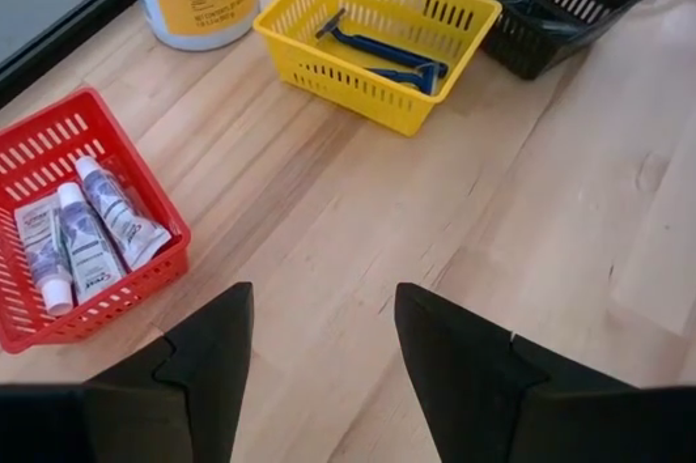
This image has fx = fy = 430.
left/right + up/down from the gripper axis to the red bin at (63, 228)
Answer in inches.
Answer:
You'd move 6.6 inches left and 1.7 inches down.
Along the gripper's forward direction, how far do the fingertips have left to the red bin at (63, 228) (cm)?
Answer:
Roughly 17.8 centimetres ahead of the tips.
